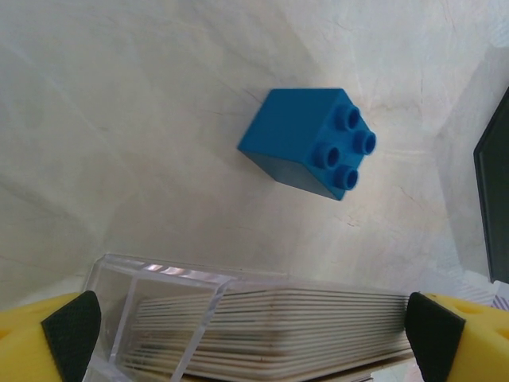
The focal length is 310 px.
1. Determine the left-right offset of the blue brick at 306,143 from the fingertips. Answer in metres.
right 0.02 metres
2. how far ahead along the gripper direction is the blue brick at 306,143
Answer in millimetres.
38 millimetres
